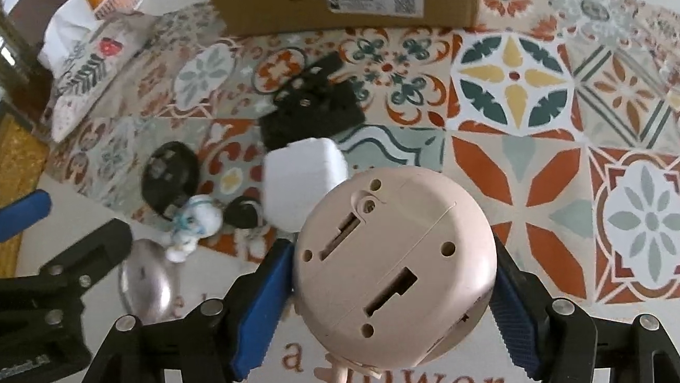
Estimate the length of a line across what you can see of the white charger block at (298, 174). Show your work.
Physical span ≈ 5.4 cm
Opposite edges: (263, 213), (331, 139)
Span in pixels = sqrt((331 - 263)^2 + (213 - 139)^2) = 100 px
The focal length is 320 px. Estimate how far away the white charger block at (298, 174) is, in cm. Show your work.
Depth = focal length * physical span / span in pixels = 320 * 5.4 / 100 = 17.3 cm
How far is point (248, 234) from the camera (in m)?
0.18
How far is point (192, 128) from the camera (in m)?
0.24
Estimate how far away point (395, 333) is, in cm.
8.1
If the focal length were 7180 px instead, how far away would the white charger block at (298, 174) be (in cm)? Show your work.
Depth = focal length * physical span / span in pixels = 7180 * 5.4 / 100 = 387.7 cm
